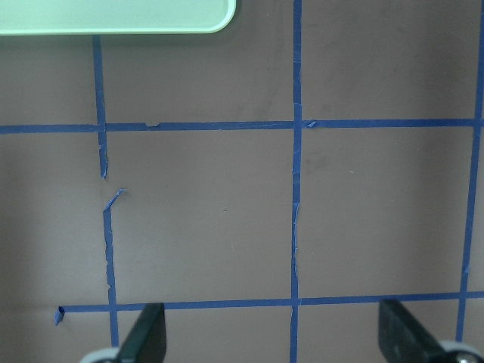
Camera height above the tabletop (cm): 44.8
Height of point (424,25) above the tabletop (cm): 0.0
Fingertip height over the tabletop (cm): 29.9
